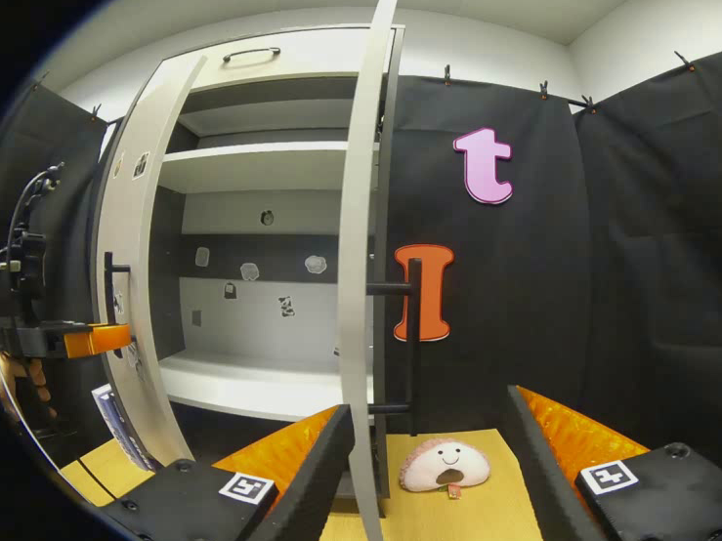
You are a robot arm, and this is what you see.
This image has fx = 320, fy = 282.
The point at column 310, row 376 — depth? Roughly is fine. 61 centimeters
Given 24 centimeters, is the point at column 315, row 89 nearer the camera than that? no
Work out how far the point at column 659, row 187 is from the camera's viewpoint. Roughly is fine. 54 centimeters
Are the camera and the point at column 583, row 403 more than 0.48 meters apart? yes
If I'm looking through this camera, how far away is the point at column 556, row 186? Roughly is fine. 79 centimeters
